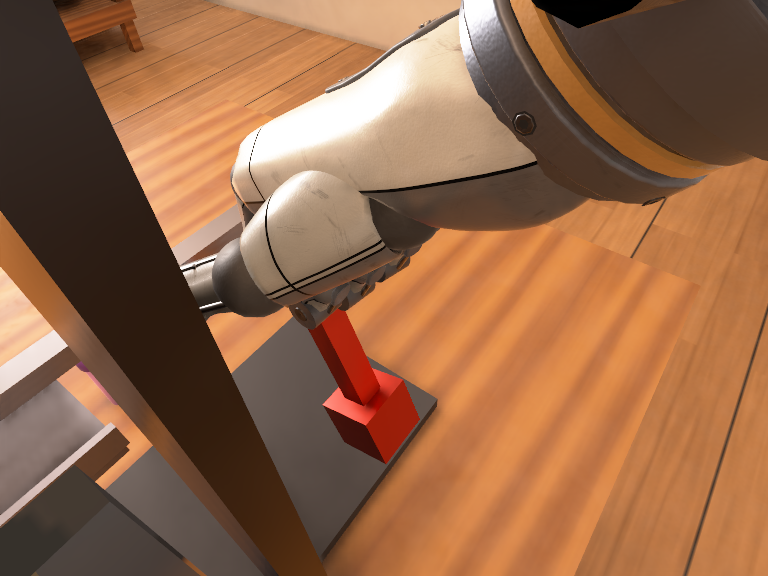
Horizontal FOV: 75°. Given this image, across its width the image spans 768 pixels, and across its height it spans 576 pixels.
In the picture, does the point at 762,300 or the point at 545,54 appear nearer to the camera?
the point at 545,54

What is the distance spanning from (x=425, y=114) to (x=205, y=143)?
0.80 meters

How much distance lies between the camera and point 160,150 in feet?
2.62

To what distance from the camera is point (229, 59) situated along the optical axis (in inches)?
116.59

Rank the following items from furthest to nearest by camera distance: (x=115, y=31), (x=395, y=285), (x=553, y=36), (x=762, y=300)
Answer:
(x=115, y=31), (x=762, y=300), (x=395, y=285), (x=553, y=36)

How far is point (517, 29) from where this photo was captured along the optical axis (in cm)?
7.5

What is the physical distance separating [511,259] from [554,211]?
0.52 meters

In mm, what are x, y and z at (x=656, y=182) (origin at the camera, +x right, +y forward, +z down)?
(45, 82, -17)

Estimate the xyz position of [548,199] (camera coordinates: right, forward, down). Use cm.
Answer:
(3.1, 9.4, -1.7)

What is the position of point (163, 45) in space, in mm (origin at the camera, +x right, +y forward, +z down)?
(-1376, 3136, -1513)

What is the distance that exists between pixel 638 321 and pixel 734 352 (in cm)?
120.9

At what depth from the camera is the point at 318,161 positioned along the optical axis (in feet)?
0.38

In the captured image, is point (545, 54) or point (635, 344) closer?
point (545, 54)

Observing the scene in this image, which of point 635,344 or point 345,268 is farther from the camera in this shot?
point 635,344

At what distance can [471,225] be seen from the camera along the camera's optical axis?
106 mm

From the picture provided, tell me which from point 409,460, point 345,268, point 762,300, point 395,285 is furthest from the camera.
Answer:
point 762,300

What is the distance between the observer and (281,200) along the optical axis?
0.12 m

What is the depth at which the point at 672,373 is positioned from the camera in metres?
1.43

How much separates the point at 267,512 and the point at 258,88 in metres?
2.84

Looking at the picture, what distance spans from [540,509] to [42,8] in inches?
17.44

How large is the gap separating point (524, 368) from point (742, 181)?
204.9cm

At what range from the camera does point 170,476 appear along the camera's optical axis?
1.399ft

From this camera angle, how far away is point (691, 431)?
1.31 metres
